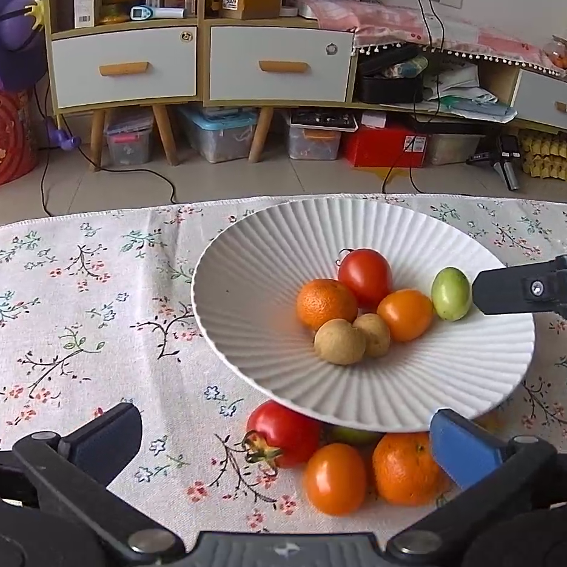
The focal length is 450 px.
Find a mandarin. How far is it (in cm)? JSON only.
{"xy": [405, 466], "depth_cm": 19.2}
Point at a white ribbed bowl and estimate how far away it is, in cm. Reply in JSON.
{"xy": [238, 254], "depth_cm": 29.6}
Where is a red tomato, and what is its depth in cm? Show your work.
Position in the image: (284, 432)
Edges: (246, 428), (318, 442)
Span in the image = √((318 − 246)² + (442 − 428)²) = 73 px
Actual span ≈ 3.5 cm
Distance from the camera = focal length × actual span ÷ span in the image = 450 × 3.5 ÷ 73 = 21.6 cm
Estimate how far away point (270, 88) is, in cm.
105.1
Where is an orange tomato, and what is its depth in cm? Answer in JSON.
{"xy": [335, 478], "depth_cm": 19.5}
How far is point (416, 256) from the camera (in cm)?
32.2
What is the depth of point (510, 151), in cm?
123.2
